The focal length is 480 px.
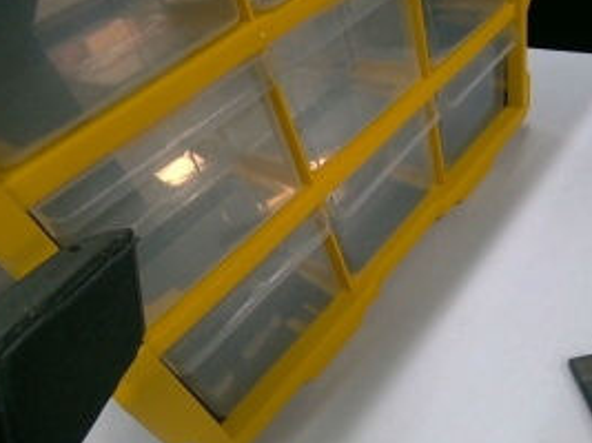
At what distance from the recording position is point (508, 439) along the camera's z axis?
25.6 cm

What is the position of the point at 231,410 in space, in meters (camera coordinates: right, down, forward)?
(-0.038, 0.114, 0.293)

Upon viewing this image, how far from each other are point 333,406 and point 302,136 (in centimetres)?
16.9

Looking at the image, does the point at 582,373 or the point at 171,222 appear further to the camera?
the point at 582,373

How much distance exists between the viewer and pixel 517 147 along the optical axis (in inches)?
16.64

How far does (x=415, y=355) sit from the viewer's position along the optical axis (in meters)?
0.31

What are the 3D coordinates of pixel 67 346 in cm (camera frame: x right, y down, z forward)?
(-3.3, 1.8, 7.0)

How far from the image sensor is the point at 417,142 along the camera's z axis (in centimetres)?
31.7

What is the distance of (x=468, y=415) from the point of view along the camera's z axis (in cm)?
27.2

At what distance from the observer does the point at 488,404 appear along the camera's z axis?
273 millimetres

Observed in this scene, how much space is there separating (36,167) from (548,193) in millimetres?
355

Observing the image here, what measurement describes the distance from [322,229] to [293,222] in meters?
0.02

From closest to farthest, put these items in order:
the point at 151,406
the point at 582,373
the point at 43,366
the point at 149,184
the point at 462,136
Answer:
the point at 43,366 < the point at 149,184 < the point at 151,406 < the point at 582,373 < the point at 462,136

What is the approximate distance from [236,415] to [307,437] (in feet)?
0.15

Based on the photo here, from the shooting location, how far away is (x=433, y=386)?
291mm

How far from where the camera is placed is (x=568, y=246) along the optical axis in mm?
332

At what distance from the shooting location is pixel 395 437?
0.28 m

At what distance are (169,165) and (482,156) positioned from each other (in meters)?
0.28

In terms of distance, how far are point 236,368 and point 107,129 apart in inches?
6.40

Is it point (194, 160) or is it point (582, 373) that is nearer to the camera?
point (194, 160)

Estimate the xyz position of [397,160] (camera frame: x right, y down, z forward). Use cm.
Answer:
(6.6, -3.9, 30.8)

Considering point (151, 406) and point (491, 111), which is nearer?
point (151, 406)

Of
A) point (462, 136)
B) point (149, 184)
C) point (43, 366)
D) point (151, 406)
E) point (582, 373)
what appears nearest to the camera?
point (43, 366)
